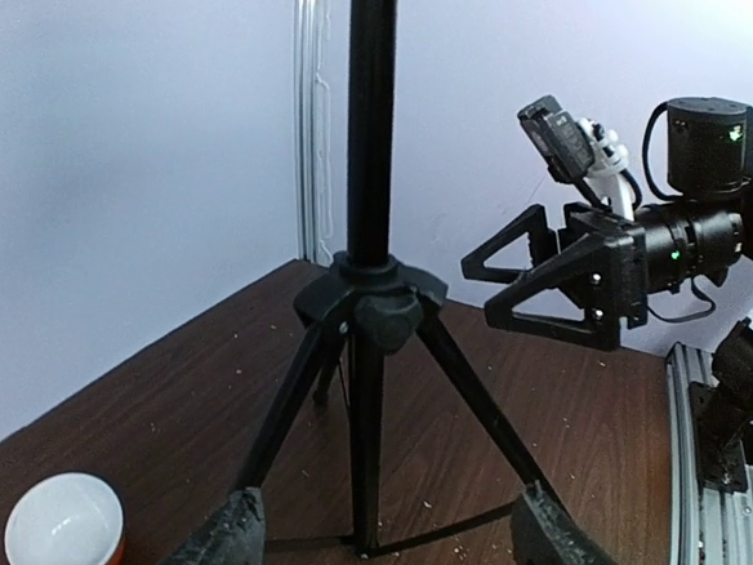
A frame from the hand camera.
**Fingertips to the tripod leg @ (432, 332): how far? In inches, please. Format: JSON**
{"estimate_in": 4.4}

